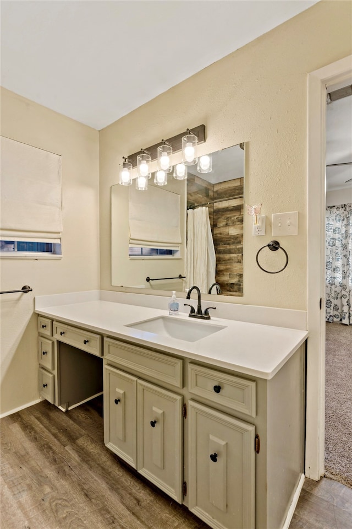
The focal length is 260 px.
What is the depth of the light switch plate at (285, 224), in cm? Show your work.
Opposite edges: (272, 224), (298, 224)
Physical span ≈ 14.5 cm
Span in pixels = 298 − 272 = 26 px
Depth = focal length × physical span / span in pixels = 260 × 14.5 / 26 = 145.0 cm
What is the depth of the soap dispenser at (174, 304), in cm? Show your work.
Opposite edges: (174, 291), (173, 315)
Physical span ≈ 16.9 cm
Span in pixels = √((174 − 173)² + (315 − 291)²) = 24 px
Depth = focal length × physical span / span in pixels = 260 × 16.9 / 24 = 183.1 cm
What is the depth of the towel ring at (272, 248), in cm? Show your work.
Opposite edges: (261, 246), (282, 271)
Physical span ≈ 18.6 cm
Span in pixels = √((282 − 261)² + (271 − 246)²) = 33 px
Depth = focal length × physical span / span in pixels = 260 × 18.6 / 33 = 146.5 cm
